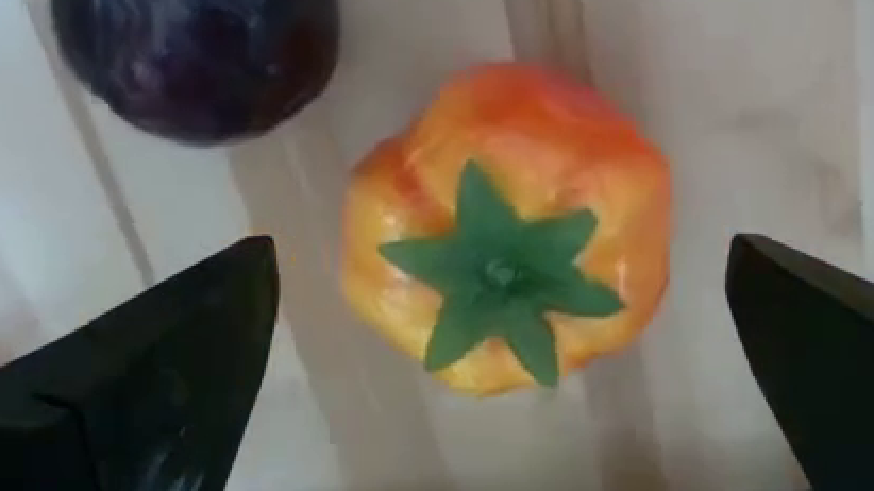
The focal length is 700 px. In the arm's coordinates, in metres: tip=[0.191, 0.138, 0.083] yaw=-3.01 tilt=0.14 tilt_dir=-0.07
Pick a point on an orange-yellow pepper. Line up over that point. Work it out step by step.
Orange-yellow pepper: at (505, 245)
Spot straight below the gripper: (513, 191)
Error right in the picture ≈ -0.001 m
Error up in the picture ≈ -0.011 m
Picture right, in the arm's axes = (cos(yaw), sin(yaw)) = (cos(-3.01), sin(-3.01)) = (-0.991, -0.131)
Picture up, in the arm's axes = (-sin(yaw), cos(yaw)) = (0.131, -0.991)
Move = error right × picture right + error up × picture up = -0.001 × (-0.991, -0.131) + (-0.011) × (0.131, -0.991) = (0.000, 0.011) m
Target = tip + move = (0.191, 0.138) + (0.000, 0.011) = (0.191, 0.149) m
Length of the move = √(0.000² + 0.011²) = 0.011 m
Lined up already (within 0.02 m)? 0.011 < 0.02, so yes
